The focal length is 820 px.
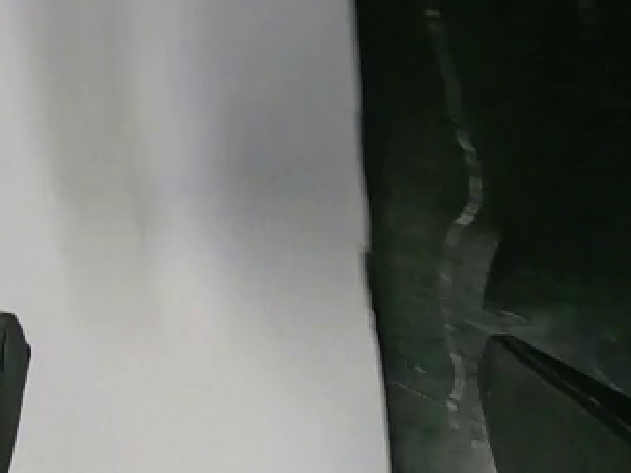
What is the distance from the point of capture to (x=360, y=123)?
5.91 inches

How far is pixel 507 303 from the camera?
16.1cm

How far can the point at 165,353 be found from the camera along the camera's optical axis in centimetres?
18.7

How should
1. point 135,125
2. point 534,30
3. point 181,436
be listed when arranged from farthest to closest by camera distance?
point 181,436
point 135,125
point 534,30

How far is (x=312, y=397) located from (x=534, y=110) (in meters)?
0.080

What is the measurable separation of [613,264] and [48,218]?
0.381 ft

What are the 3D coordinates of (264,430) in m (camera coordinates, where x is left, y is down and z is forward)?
(0.012, 0.046, 0.192)

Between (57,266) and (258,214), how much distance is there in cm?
5.2

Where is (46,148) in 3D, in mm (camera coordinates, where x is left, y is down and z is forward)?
(57, -19, 168)

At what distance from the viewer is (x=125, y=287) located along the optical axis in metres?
0.181

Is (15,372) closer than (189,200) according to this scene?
Yes

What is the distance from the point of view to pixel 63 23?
15.3cm

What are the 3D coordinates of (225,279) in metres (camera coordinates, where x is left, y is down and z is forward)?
(0.020, 0.009, 0.174)

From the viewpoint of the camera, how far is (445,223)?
0.156 metres

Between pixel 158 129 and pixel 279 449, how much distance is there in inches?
3.26

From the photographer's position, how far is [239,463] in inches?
7.84

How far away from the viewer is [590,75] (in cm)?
13.7

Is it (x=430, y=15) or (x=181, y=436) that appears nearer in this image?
(x=430, y=15)

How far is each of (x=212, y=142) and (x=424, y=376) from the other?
6.6 cm

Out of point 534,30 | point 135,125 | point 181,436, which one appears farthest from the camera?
point 181,436

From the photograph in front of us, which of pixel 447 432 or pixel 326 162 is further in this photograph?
pixel 447 432

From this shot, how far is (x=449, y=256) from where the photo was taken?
0.159 meters

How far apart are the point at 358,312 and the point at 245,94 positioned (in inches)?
1.99
